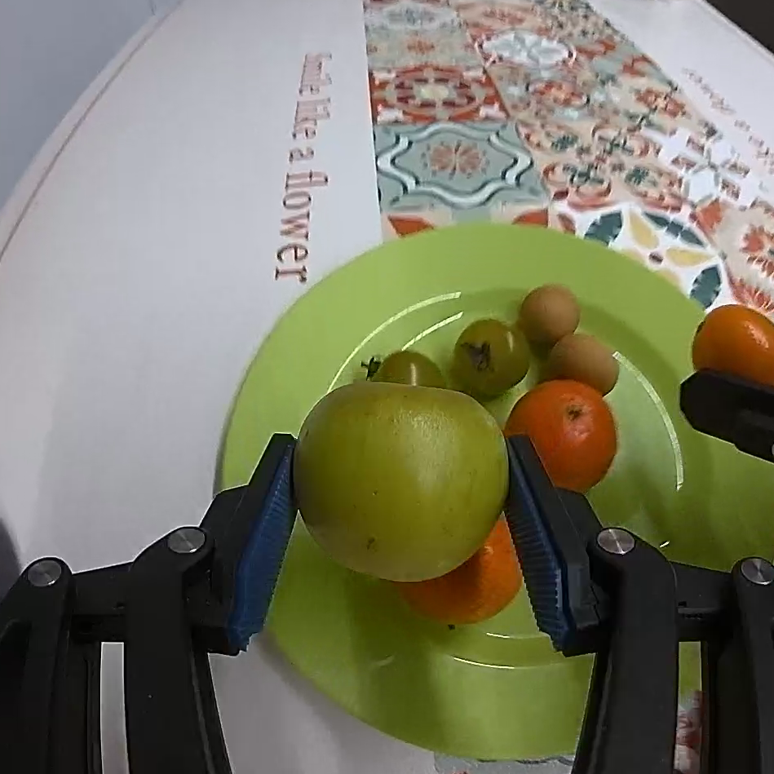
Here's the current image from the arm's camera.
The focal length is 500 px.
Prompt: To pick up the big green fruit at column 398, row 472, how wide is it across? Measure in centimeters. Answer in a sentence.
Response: From the image, the width of the big green fruit at column 398, row 472 is estimated at 4.5 cm.

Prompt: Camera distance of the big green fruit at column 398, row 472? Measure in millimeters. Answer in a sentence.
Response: The big green fruit at column 398, row 472 appears at a camera distance of 92 mm.

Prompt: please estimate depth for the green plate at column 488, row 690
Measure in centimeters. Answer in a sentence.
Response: The camera is separated from the green plate at column 488, row 690 by 12.3 cm.

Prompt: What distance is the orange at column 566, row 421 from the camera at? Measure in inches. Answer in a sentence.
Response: The range from the camera to the orange at column 566, row 421 is 6.0 in.

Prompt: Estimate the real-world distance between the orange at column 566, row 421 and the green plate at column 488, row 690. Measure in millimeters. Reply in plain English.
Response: Straight-line distance, the orange at column 566, row 421 to the green plate at column 488, row 690: 91 mm.

